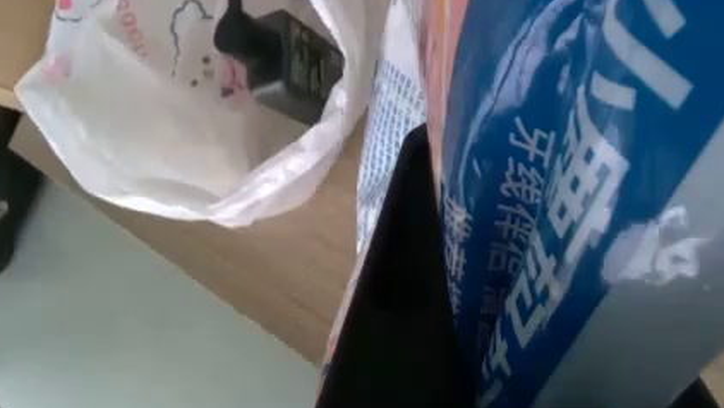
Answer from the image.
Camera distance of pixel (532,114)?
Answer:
2.3 in.
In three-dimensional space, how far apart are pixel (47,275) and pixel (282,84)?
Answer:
71.5 in.
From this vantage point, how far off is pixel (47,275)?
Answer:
75.7 in.
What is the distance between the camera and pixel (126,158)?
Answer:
16.8 in.
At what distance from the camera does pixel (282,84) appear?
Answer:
15.8 in.
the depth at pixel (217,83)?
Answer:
19.4 in.
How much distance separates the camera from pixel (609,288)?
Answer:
2.1 in.
